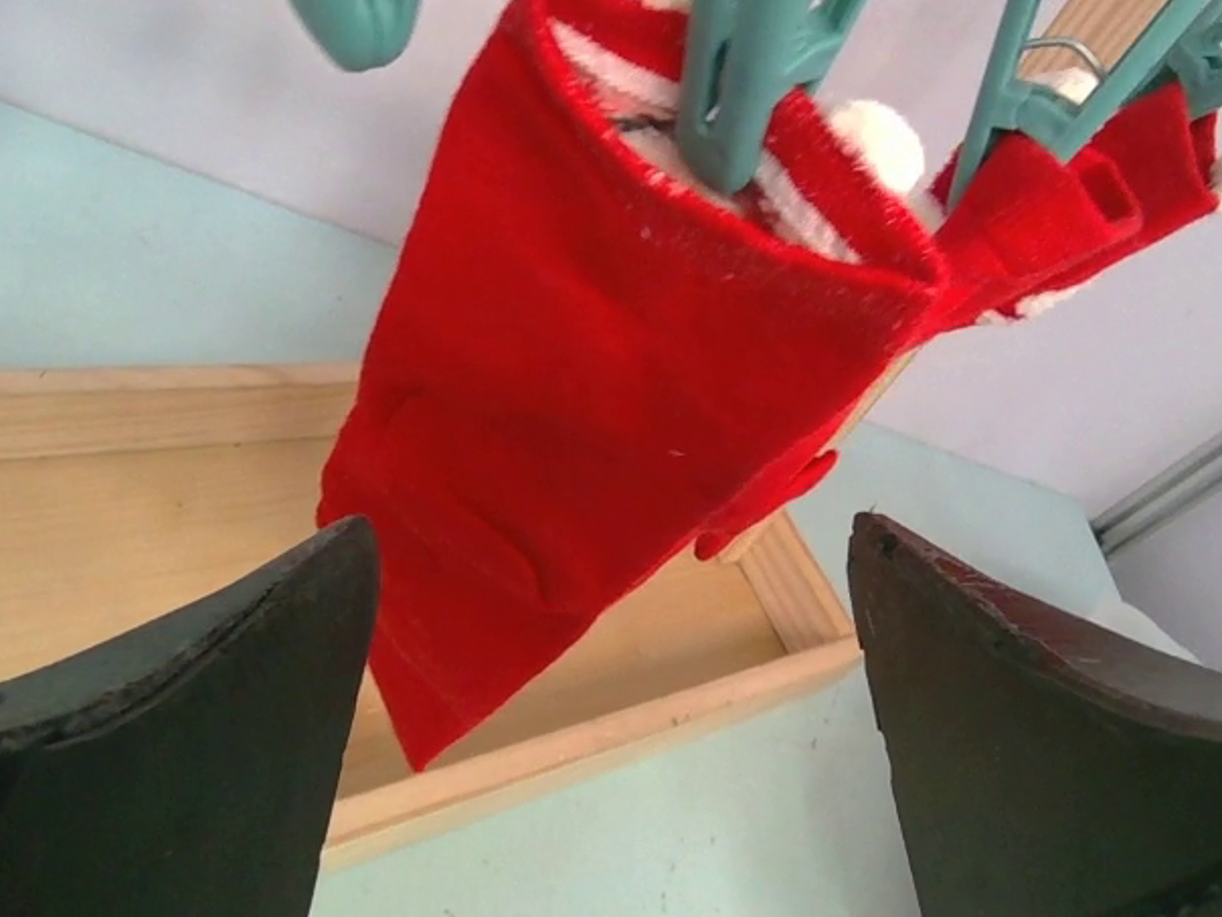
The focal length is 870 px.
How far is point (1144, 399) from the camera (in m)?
0.738
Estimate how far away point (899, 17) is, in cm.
50.9
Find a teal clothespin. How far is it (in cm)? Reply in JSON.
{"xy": [765, 41], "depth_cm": 11.5}
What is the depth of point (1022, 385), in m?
0.728
